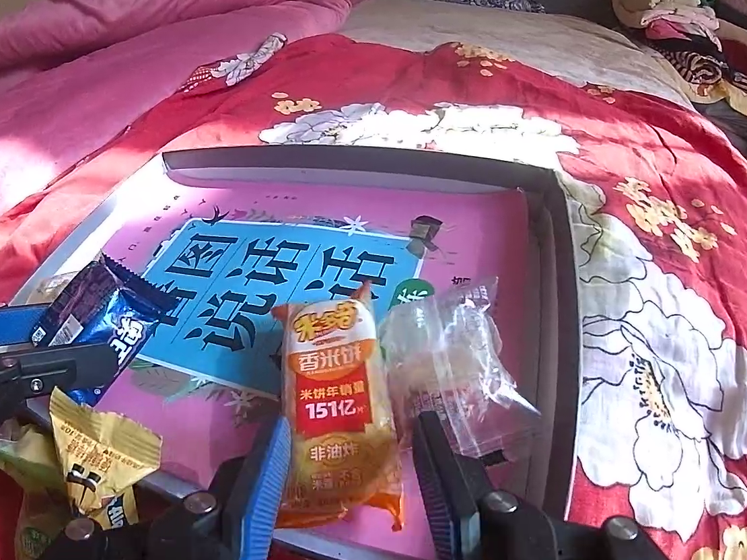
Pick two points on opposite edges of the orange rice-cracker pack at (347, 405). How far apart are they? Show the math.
Actual size ≈ 3.6 cm
Edge pixels: (282, 405), (389, 405)
Size in pixels = 389 - 282 = 107 px
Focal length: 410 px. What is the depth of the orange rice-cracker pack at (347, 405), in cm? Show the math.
Distance = focal length · actual size / size in pixels = 410 · 3.6 / 107 = 13.8 cm
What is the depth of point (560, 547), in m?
0.07
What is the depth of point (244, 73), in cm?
50.1
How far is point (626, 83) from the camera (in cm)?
52.8
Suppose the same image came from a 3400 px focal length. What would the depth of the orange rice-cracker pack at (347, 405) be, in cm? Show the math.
Distance = focal length · actual size / size in pixels = 3400 · 3.6 / 107 = 114.4 cm
